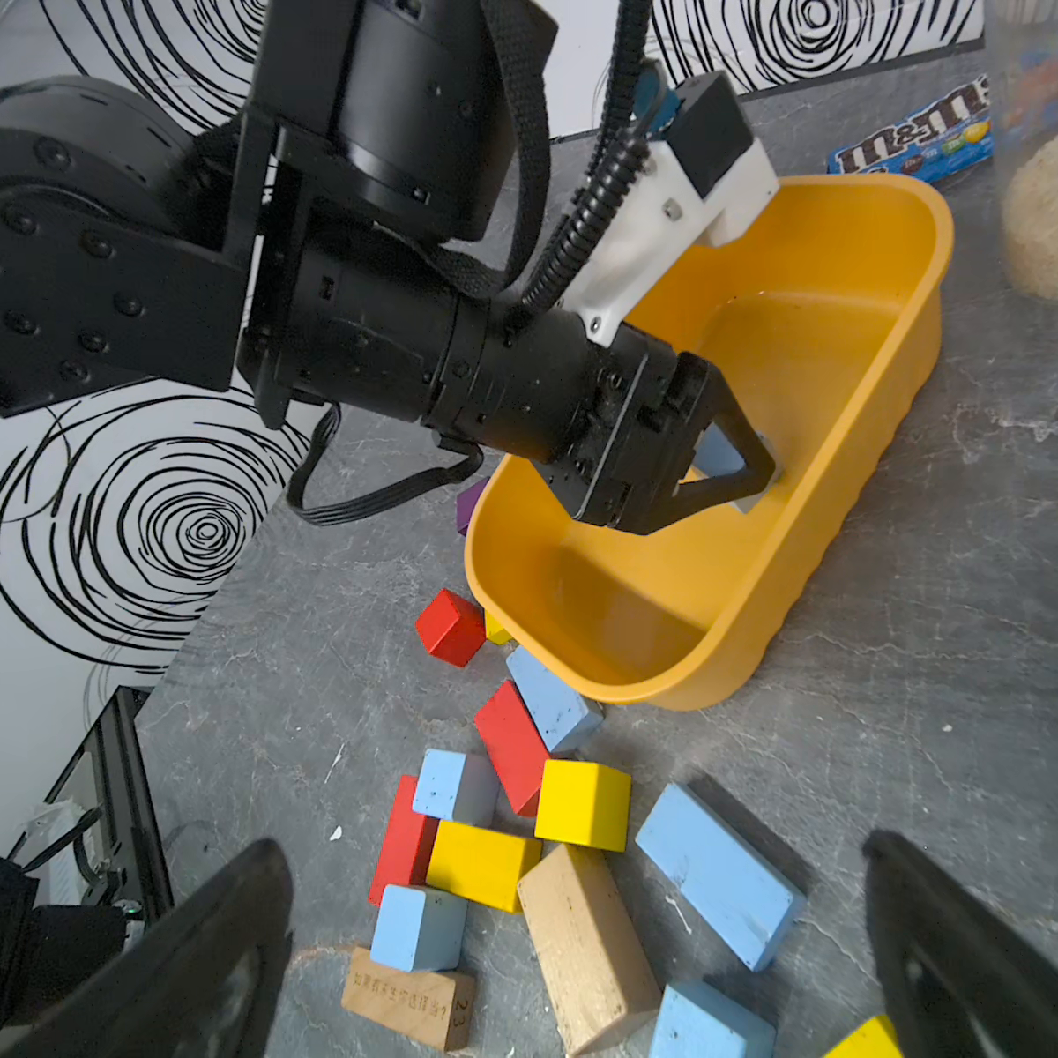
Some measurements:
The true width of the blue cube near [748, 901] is 30 mm.
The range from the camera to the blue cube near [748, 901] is 213 mm.
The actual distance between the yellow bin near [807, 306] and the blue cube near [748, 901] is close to 274 mm.
